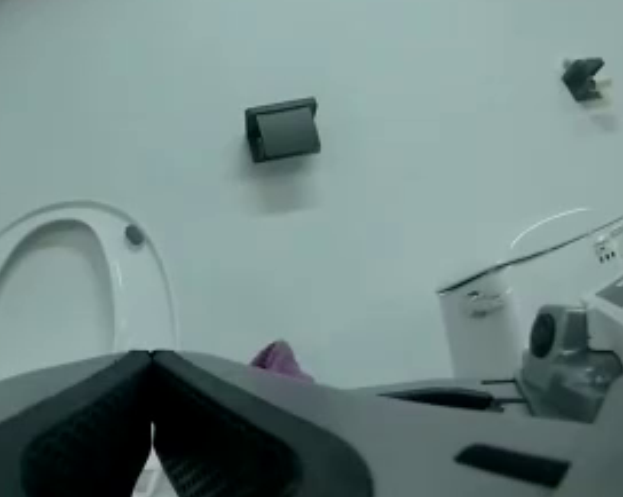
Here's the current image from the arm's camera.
1. Please report the distance between the lens and the spot at (271, 209).
Options: 179.7 cm | 85.2 cm
85.2 cm
2. i need the depth for the spot at (67, 14)
Options: 93.5 cm | 43.5 cm
93.5 cm
3. Find the distance between the spot at (182, 8) and the camera.
Options: 100.6 cm | 197.2 cm
100.6 cm
4. Range to the spot at (436, 67)?
Options: 66.7 cm | 172.0 cm | 41.5 cm | 107.1 cm
107.1 cm
